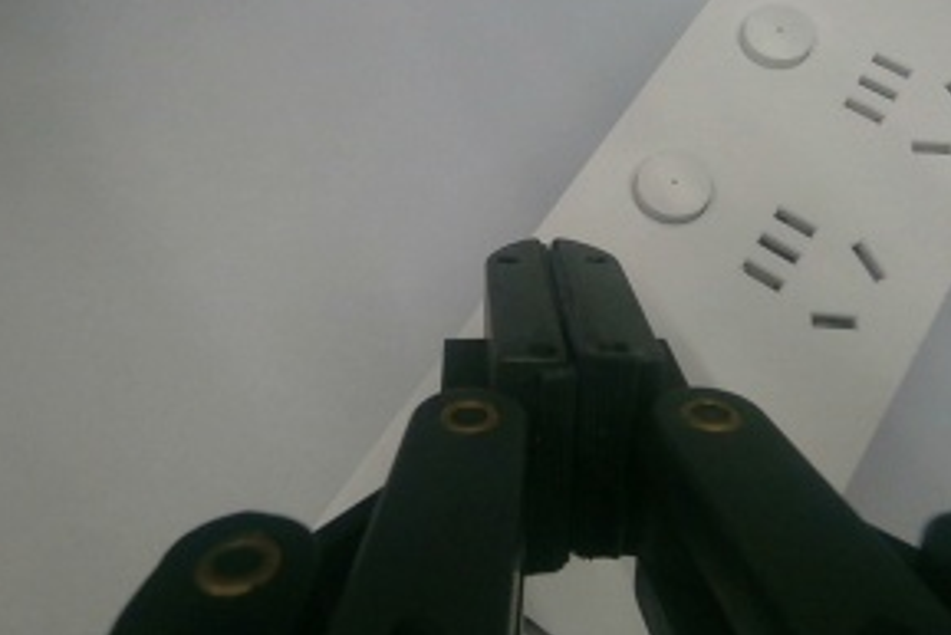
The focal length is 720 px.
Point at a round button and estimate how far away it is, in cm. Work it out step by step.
Position in the image: (672, 185)
Edge pixels: (633, 187), (712, 187)
Size in the image = 712 − 633 = 79 px
Actual size ≈ 1.5 cm
Distance from the camera = focal length × actual size ÷ size in the image = 720 × 1.5 ÷ 79 = 13.7 cm
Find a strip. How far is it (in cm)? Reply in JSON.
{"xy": [824, 172], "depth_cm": 13.6}
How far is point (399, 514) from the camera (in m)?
0.06
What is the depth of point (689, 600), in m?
0.06
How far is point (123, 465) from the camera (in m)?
0.15
